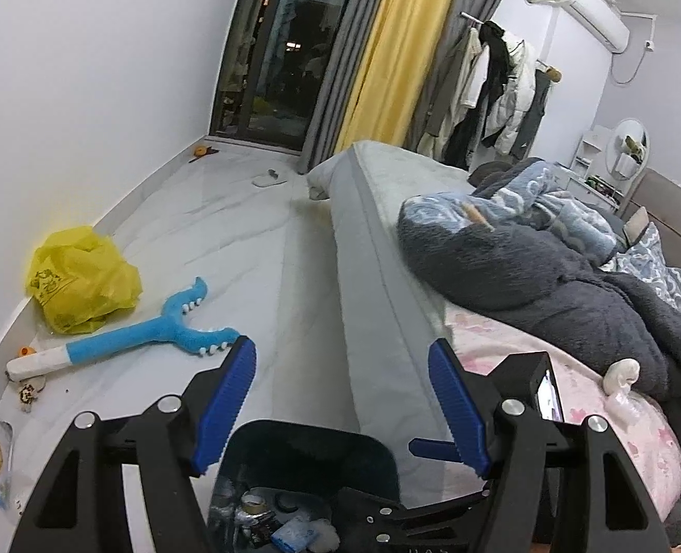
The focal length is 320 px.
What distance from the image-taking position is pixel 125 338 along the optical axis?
63.6 centimetres

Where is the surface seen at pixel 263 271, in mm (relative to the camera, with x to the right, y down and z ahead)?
(-263, -15, 1073)

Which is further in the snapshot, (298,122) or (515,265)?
(298,122)

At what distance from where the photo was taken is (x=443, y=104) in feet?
5.200

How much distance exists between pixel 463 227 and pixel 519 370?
29.4 centimetres

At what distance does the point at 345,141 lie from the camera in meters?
1.829

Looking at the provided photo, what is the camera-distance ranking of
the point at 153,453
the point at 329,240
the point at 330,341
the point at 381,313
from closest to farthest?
the point at 153,453
the point at 381,313
the point at 330,341
the point at 329,240

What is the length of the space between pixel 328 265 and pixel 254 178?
0.827 metres

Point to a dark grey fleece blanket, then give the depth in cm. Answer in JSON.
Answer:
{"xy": [576, 279], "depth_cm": 42.4}

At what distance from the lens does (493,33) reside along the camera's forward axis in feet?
4.357

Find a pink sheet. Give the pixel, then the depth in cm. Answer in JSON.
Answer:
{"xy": [584, 392], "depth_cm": 32.0}

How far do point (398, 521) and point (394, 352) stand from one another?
315 mm

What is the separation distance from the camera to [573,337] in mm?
362

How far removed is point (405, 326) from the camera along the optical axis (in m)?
0.455

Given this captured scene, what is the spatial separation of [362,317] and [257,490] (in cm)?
40.5

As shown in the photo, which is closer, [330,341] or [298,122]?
[330,341]

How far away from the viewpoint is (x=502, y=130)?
180.7 centimetres

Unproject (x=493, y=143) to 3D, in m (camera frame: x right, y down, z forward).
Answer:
(1.093, -0.939, 1.950)

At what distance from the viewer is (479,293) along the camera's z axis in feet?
1.264
